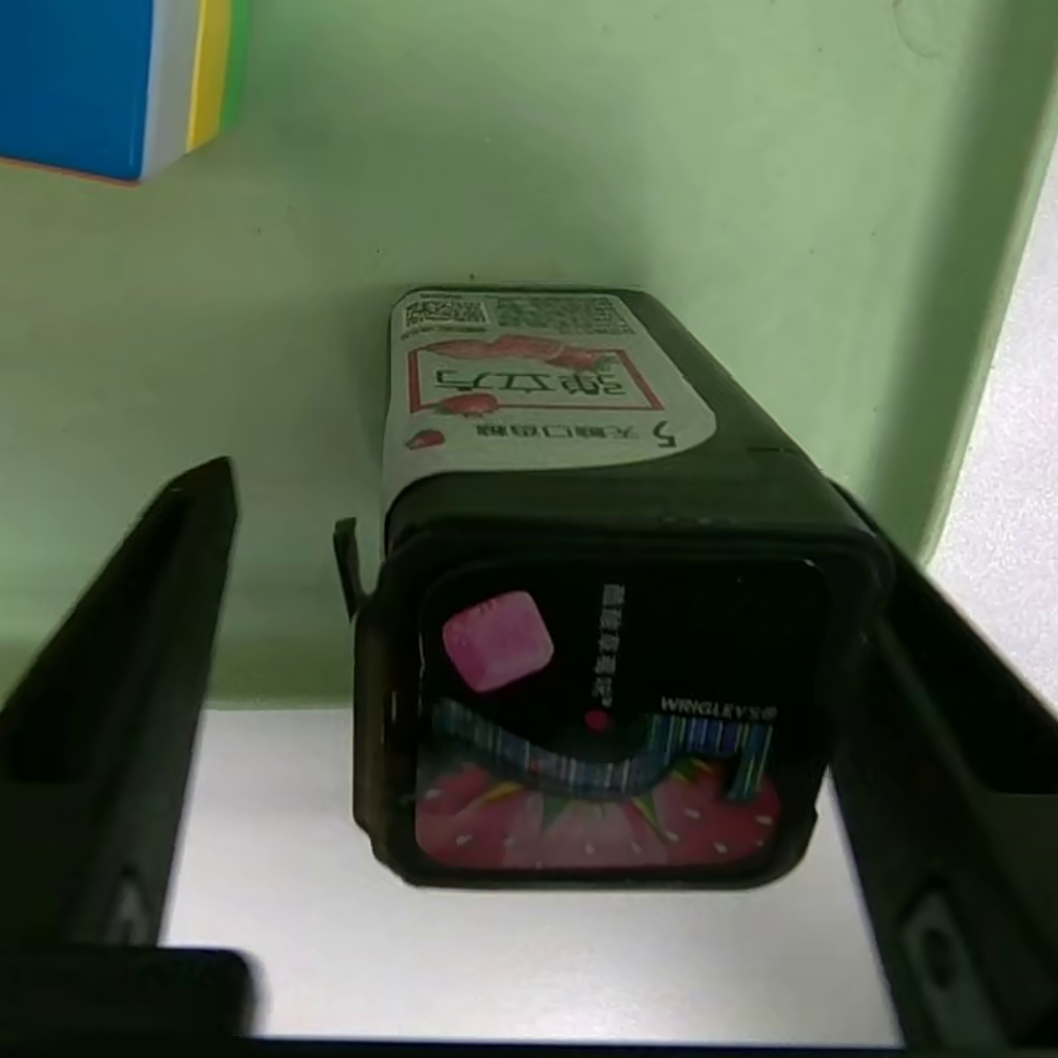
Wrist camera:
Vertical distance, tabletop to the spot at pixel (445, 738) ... 8.0 centimeters.
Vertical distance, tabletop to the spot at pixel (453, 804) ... 8.0 centimeters.
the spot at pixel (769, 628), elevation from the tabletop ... 7.9 centimeters.
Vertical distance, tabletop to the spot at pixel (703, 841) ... 8.1 centimeters.
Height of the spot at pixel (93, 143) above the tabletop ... 6.3 centimeters.
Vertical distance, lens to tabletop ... 15.3 centimeters.
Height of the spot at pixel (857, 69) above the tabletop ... 0.0 centimeters.
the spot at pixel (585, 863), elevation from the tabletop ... 8.1 centimeters.
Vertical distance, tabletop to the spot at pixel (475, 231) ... 0.0 centimeters.
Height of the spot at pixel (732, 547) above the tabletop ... 7.8 centimeters.
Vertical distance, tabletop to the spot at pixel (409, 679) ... 7.9 centimeters.
